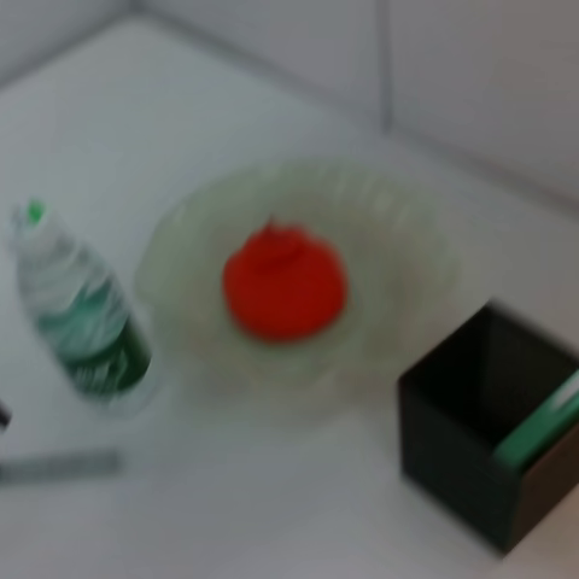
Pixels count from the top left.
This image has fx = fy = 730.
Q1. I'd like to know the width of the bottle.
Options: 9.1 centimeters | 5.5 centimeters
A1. 5.5 centimeters

